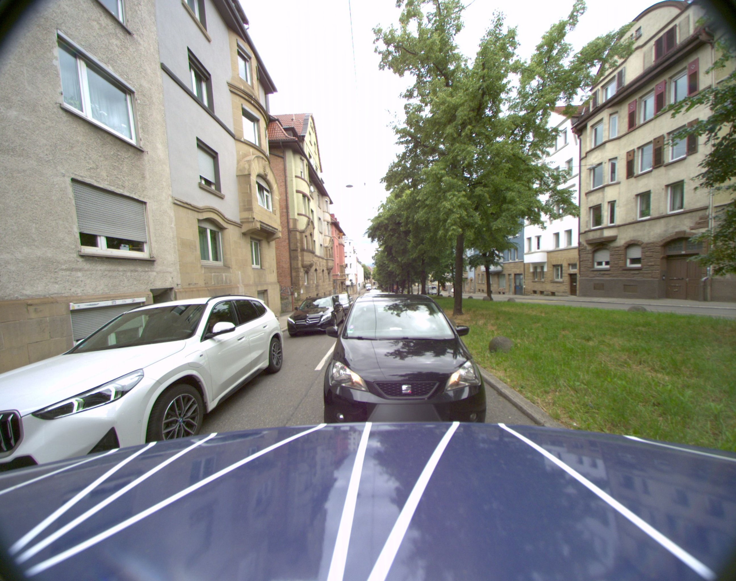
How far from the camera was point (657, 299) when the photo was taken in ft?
55.3

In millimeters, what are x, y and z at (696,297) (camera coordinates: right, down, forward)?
(19131, 229, 15113)

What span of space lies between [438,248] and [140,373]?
35.9ft

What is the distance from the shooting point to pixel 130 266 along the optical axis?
23.1ft

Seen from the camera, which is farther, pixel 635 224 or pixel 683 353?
pixel 635 224

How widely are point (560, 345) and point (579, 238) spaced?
23.5 meters

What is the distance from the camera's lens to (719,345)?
15.4 feet

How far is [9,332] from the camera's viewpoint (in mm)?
4610

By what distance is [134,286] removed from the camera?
7105 mm

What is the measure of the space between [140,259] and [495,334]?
418 inches

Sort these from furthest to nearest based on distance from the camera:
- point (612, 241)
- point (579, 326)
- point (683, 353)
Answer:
1. point (612, 241)
2. point (579, 326)
3. point (683, 353)

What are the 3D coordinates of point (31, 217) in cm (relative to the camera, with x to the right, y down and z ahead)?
(-660, -148, 505)

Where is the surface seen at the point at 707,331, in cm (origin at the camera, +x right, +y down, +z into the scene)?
(749, 85, 573)

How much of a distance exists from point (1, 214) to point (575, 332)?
12256mm

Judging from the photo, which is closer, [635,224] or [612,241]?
[635,224]

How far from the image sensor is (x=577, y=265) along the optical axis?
959 inches

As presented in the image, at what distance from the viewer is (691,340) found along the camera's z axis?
5.10m

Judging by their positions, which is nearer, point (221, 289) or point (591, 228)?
point (221, 289)

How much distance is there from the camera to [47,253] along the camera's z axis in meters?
5.26

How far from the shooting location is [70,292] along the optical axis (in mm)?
5651

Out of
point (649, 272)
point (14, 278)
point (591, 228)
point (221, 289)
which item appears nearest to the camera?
point (14, 278)

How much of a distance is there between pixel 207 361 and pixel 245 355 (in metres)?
0.85

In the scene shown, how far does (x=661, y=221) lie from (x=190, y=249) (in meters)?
26.2
